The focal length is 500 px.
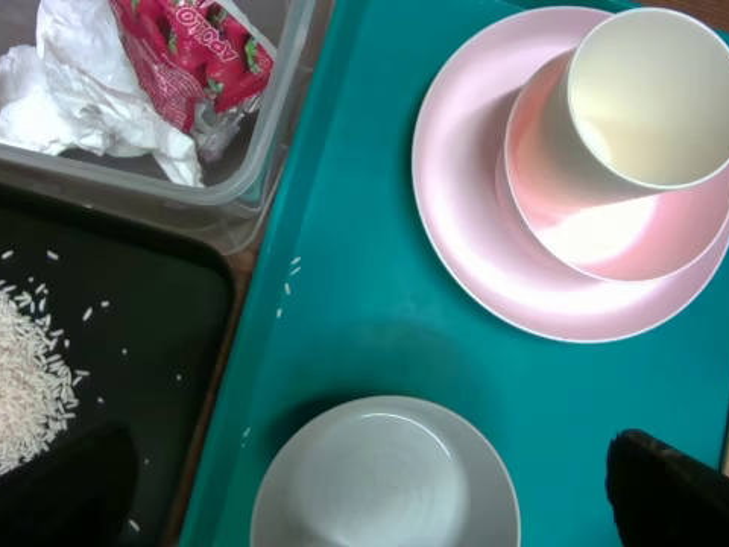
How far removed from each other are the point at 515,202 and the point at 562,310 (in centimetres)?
7.7

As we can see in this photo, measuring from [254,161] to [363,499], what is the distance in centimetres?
18.3

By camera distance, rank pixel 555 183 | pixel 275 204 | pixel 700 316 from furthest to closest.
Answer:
pixel 700 316
pixel 275 204
pixel 555 183

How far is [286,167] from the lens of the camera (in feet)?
0.853

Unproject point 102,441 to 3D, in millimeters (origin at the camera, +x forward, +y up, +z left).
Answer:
(85, -29, 45)

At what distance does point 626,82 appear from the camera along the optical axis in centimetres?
21.1

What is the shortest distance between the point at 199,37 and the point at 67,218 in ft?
0.409

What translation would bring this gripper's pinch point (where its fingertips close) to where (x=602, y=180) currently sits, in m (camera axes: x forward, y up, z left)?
(0.101, 0.072, -0.095)

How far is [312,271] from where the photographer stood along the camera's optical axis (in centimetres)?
27.1

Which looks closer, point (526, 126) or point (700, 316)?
point (526, 126)

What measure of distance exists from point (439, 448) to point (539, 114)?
174mm

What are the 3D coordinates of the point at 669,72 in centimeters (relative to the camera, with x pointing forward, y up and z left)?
(20.3, 8.5, -12.8)

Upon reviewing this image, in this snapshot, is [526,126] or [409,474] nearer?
[526,126]

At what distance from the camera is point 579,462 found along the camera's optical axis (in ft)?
0.891

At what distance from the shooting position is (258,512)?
234 millimetres

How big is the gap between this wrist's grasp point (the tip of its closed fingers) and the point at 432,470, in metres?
0.184

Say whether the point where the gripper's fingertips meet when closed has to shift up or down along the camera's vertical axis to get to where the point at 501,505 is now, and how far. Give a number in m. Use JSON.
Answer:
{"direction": "down", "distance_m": 0.079}

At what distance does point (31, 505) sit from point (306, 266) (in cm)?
20.7

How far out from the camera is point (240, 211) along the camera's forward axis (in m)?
0.264

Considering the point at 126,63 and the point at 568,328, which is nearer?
the point at 126,63

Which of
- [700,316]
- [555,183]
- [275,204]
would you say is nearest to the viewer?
[555,183]

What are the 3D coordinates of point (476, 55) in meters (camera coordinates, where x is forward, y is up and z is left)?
(0.270, 0.120, -0.062)

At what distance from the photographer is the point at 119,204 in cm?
26.4

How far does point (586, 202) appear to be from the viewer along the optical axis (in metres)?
0.224

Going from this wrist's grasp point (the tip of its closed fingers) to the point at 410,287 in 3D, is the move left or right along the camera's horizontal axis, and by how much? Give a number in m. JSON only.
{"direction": "right", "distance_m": 0.024}

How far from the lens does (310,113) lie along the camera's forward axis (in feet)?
0.868

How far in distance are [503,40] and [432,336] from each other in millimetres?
169
